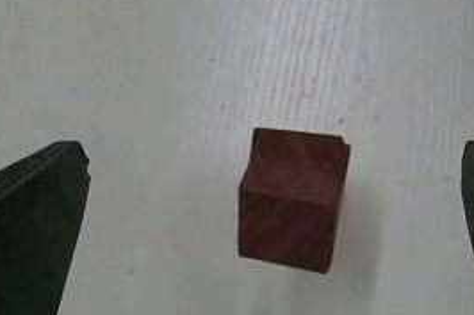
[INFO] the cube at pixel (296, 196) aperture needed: 30 millimetres.
